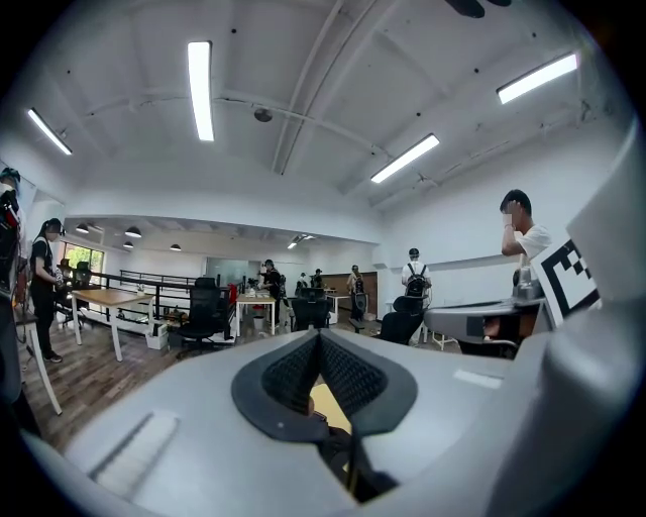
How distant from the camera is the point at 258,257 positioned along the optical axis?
5838 millimetres

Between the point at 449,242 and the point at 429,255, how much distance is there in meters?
0.52

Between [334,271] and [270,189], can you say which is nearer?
[270,189]

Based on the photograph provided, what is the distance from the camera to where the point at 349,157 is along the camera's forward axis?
8.738 feet

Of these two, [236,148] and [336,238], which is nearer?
[236,148]

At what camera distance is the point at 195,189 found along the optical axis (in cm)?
221.3

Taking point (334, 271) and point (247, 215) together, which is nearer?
point (247, 215)

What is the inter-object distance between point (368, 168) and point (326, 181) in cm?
105.1

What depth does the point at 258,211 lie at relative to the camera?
272.9cm

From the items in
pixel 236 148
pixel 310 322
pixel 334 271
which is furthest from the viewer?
pixel 334 271

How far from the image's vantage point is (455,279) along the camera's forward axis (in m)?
2.45

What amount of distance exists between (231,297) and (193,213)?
1764 millimetres

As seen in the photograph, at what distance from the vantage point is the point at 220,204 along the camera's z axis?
2.42 meters

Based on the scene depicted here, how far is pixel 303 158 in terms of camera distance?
2.74m

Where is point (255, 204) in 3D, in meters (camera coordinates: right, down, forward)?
(-1.238, -0.999, 2.720)

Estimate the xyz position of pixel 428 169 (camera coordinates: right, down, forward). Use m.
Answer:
(2.190, -1.767, 2.450)

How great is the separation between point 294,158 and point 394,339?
125.28 inches

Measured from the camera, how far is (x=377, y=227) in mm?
4017

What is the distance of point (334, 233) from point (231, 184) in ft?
7.79

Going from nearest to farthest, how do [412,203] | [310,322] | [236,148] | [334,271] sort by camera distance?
[310,322], [236,148], [412,203], [334,271]

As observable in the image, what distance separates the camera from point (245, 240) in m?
5.70

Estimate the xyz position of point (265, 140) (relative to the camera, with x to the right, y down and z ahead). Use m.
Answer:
(-0.992, -2.115, 2.306)

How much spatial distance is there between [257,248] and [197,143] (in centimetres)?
424.1
